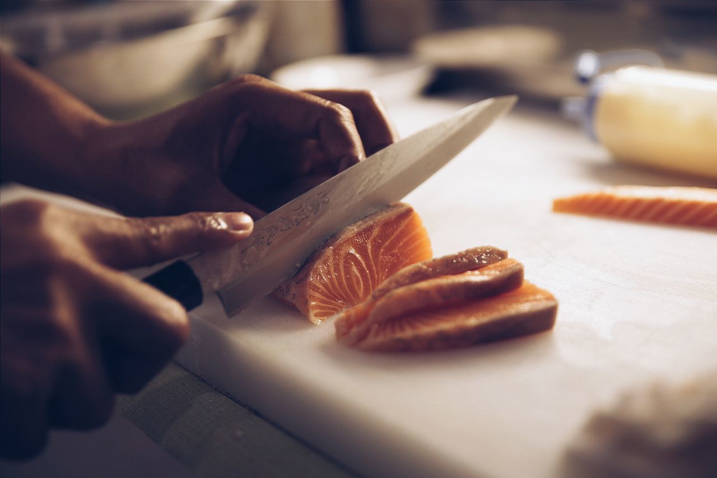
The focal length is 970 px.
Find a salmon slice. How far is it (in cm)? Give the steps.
Location: (466, 322)
Opposite edges: (354, 343), (556, 306)
Size in pixels = sqrt((556 - 354)**2 + (343 - 306)**2) = 205 px
Actual size ~ 9.6 cm
Distance from the camera = focal length * actual size / size in pixels = 970 * 9.6 / 205 = 45.4 cm
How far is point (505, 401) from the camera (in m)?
0.422
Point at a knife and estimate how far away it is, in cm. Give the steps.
Location: (322, 214)
Opposite edges: (178, 299), (517, 99)
Size in pixels = sqrt((517 - 178)**2 + (299 - 99)**2) = 394 px
Actual size ~ 20.2 cm
Distance from the camera = focal length * actual size / size in pixels = 970 * 20.2 / 394 = 49.7 cm
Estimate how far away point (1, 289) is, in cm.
39.8
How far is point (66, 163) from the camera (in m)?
0.592
